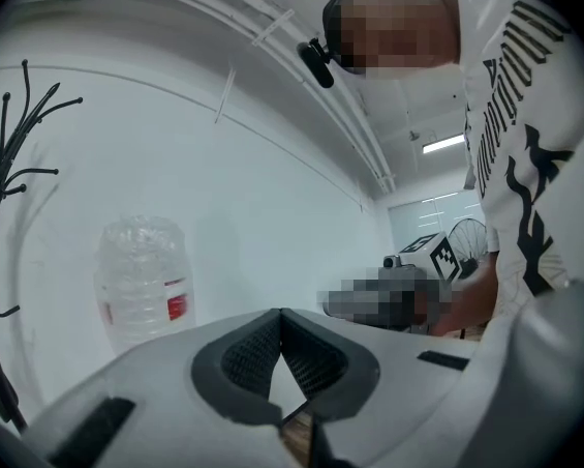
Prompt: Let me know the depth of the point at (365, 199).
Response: 2.549 meters

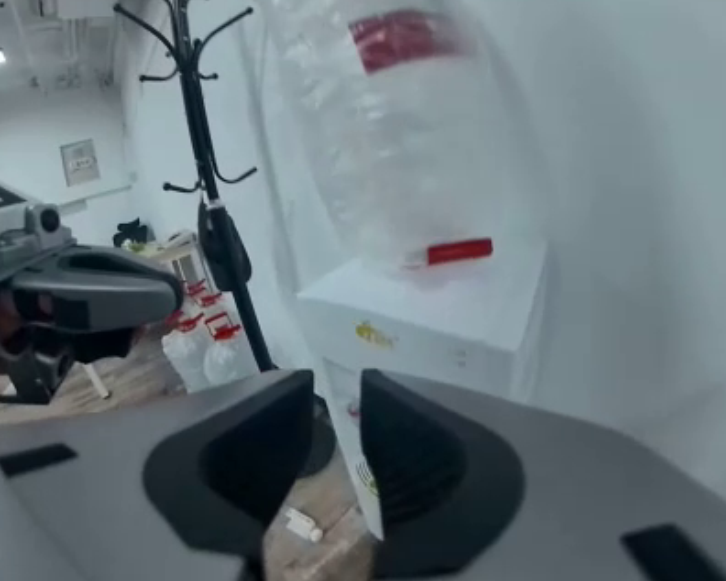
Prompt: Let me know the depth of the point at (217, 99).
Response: 0.828 meters

